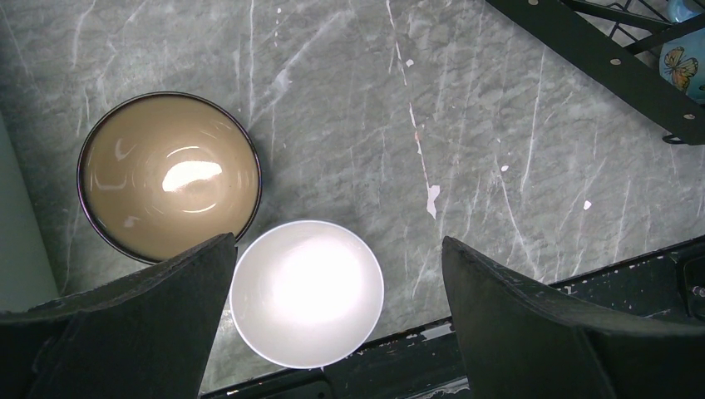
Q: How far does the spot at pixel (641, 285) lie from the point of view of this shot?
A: 40.0 cm
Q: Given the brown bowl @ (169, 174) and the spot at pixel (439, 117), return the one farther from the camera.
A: the spot at pixel (439, 117)
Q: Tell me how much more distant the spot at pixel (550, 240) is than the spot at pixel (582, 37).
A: 7.2 cm
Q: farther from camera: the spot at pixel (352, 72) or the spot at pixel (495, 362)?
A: the spot at pixel (352, 72)
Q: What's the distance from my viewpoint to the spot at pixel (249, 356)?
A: 33.6 cm
